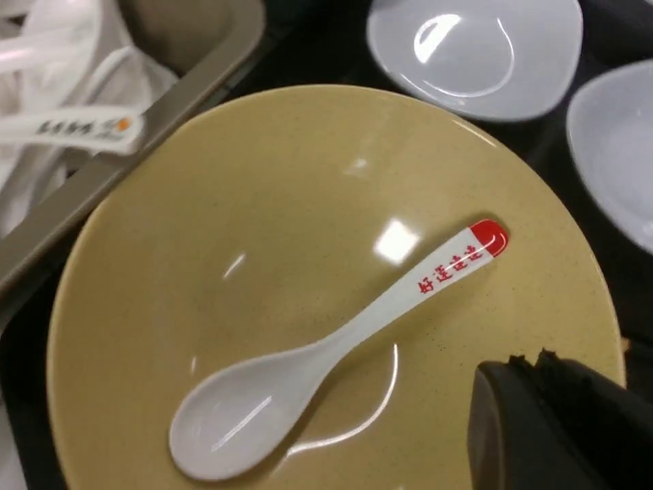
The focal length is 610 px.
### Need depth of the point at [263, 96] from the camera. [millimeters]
280

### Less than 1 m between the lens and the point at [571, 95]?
Yes.

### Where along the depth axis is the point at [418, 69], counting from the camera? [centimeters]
38.3

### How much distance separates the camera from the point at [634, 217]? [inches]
13.9

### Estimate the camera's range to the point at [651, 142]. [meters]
0.386

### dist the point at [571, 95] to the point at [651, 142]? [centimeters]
5.5

